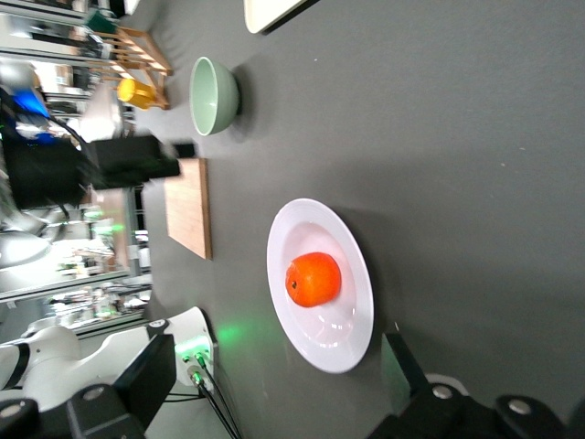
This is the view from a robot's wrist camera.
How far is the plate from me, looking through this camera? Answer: approx. 0.42 m
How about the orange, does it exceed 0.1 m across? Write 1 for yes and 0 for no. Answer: 0
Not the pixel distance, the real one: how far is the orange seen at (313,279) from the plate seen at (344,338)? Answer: approx. 0.08 m
